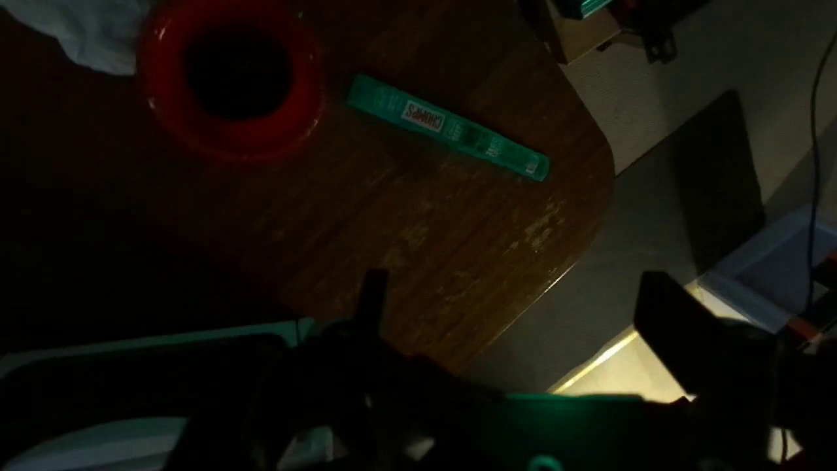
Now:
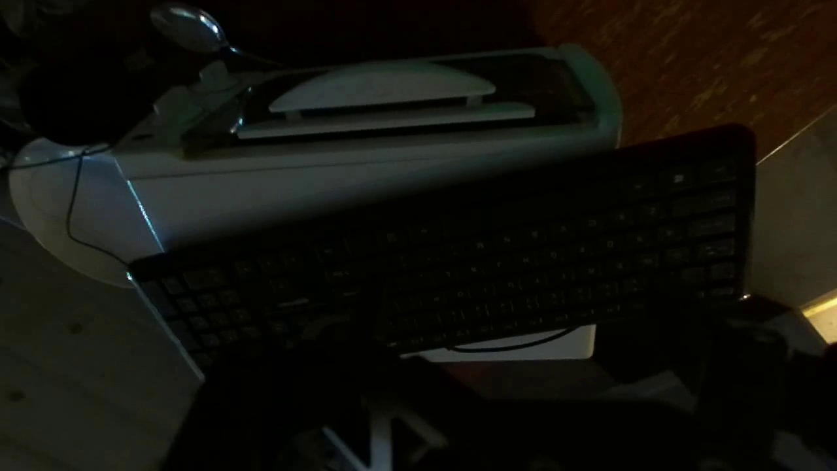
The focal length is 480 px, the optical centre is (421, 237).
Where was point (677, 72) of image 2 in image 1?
[395, 323]
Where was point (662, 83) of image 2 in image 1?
[385, 330]
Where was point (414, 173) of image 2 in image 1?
out of view
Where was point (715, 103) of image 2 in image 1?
[424, 340]
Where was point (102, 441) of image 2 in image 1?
out of view
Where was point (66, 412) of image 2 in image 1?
out of view
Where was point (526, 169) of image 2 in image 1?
out of view
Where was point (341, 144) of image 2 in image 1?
out of view
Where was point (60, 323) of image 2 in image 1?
out of view
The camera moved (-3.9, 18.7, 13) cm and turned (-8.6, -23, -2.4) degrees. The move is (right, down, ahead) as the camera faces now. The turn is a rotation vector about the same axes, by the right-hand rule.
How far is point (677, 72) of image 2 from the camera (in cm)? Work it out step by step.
Match in image 1: (395, 323)
Lens distortion: small
Corrected for the turn = (395, 323) rotated by (8.6, 23, 2.4) degrees = (592, 255)
Shift in y = 255 - 72 = 183 px
Pixels from centre = 255 - 237 = 18 px
Depth = (focal length * move down - pixels from centre * move ahead) / shift = (480 * 18.7 - 18 * 13) / 183 = (8976 - 234) / 183 = 8742 / 183 = 47.8 cm
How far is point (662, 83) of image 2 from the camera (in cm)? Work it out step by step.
Match in image 1: (385, 330)
Lens distortion: small
Corrected for the turn = (385, 330) rotated by (8.6, 23, 2.4) degrees = (580, 261)
Shift in y = 261 - 83 = 178 px
Pixels from centre = 261 - 237 = 24 px
Depth = (focal length * move down - pixels from centre * move ahead) / shift = (480 * 18.7 - 24 * 13) / 178 = (8976 - 312) / 178 = 8664 / 178 = 48.7 cm
